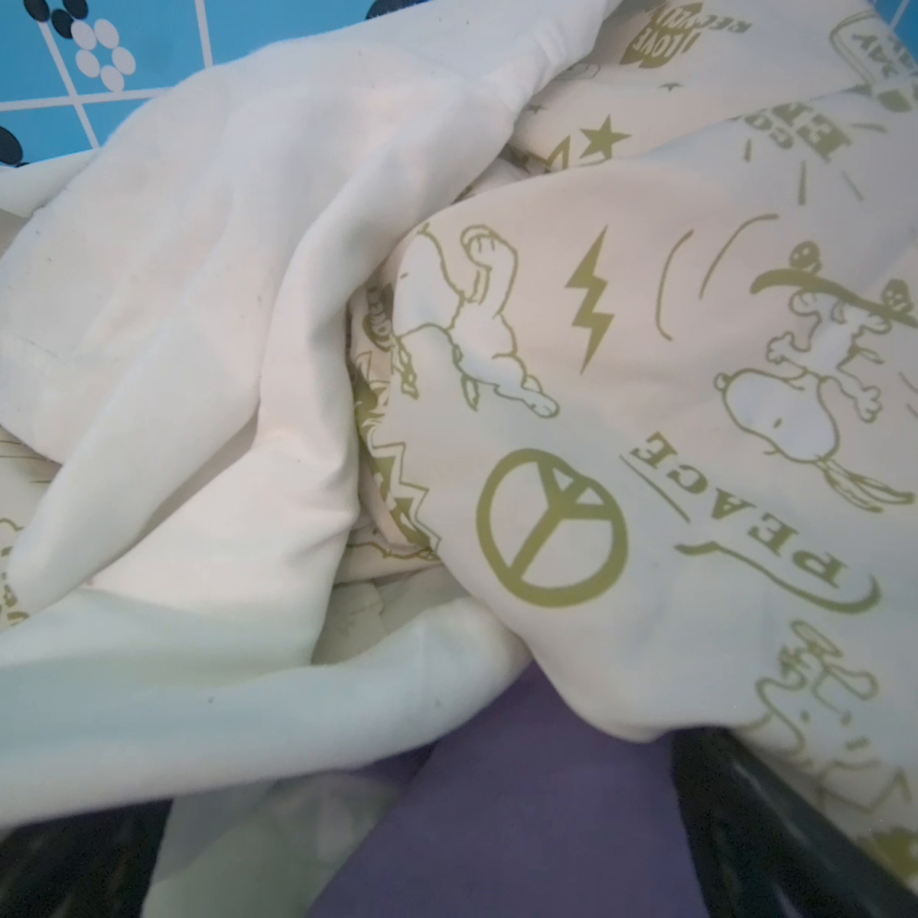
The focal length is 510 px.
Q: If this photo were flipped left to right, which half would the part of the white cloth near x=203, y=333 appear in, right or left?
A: Right
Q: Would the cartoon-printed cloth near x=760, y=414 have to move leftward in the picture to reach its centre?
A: Yes
